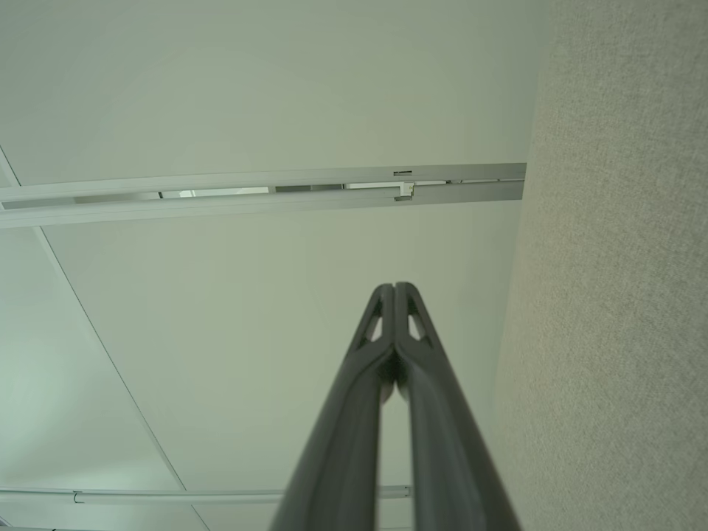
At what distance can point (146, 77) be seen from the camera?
500mm

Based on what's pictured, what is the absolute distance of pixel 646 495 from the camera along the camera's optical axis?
0.558 ft

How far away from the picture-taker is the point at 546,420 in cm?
27.4

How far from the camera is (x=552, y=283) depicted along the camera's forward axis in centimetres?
25.6

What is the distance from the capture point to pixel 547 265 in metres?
0.26

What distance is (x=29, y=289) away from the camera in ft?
2.28

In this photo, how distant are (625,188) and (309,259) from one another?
50.4 centimetres

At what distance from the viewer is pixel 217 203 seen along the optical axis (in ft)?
1.93

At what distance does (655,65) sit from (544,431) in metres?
0.26

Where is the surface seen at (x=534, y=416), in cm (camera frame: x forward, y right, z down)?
(29.6, 15.2, 12.7)

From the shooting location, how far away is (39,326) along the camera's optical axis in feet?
2.38

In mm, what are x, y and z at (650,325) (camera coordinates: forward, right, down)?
(164, 143, 29)

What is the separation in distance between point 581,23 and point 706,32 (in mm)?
99

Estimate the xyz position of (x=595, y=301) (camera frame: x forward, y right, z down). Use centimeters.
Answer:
(20.4, 14.3, 2.1)

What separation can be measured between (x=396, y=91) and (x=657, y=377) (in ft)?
1.55

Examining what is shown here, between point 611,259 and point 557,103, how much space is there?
0.391 ft

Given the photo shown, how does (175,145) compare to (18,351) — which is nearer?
(175,145)

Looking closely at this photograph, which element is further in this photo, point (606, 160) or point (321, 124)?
point (321, 124)

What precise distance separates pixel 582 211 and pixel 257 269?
0.53 metres

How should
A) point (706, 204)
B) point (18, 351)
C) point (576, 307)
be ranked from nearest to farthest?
point (706, 204) → point (576, 307) → point (18, 351)

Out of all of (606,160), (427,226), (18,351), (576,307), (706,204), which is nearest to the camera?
(706,204)

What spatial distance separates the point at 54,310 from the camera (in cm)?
71.2

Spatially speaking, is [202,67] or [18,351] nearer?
[202,67]
